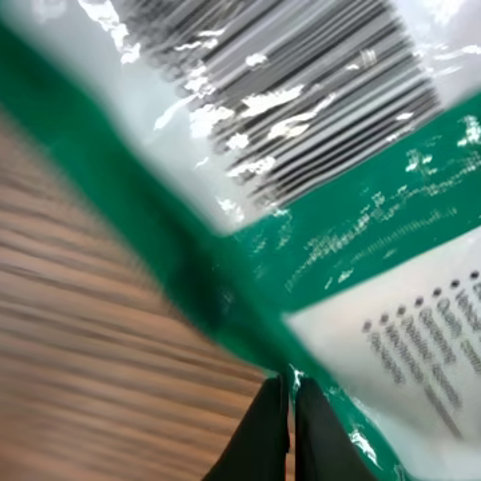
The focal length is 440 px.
Aiming the tool tip at the packet without moving forward requires 3.4 cm to the right and 2.8 cm up.
The gripper-frame move from the fingertips to the barcode at <305, 87> is 0.3 cm to the right, 6.2 cm up and 2.7 cm forward.
Seen from the camera, the packet lies at a depth of 10.2 cm.
